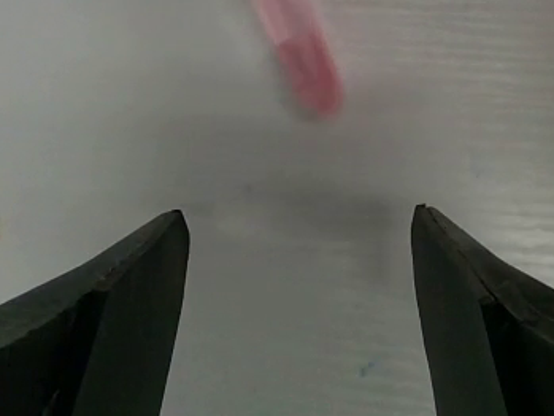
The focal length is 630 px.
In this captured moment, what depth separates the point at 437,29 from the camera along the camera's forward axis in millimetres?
158

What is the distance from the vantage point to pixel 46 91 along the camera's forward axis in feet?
0.597

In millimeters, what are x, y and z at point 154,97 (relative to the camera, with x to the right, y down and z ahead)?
(-34, -31, 177)

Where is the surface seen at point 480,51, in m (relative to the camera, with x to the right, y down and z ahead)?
(0.053, -0.041, 0.158)

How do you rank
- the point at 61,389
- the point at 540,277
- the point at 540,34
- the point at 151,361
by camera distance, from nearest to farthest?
1. the point at 61,389
2. the point at 151,361
3. the point at 540,34
4. the point at 540,277

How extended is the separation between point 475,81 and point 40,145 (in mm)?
126

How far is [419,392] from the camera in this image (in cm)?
19.4

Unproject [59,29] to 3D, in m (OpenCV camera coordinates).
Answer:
(-0.061, -0.050, 0.175)

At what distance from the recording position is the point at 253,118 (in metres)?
0.174

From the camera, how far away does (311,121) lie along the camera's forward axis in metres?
0.172

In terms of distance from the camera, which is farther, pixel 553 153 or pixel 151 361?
pixel 553 153

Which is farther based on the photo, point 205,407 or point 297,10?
point 205,407

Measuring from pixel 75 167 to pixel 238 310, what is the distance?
0.065m

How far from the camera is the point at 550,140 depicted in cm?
16.3

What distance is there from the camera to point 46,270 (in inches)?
7.94

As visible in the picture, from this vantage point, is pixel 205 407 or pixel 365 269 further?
pixel 205 407

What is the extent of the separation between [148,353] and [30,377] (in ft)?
0.156

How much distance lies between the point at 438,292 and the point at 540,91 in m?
0.074

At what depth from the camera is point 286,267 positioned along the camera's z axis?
18.8cm

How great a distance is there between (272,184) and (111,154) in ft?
0.156

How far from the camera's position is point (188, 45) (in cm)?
17.1

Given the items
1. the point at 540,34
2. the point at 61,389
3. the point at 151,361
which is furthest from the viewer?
the point at 540,34
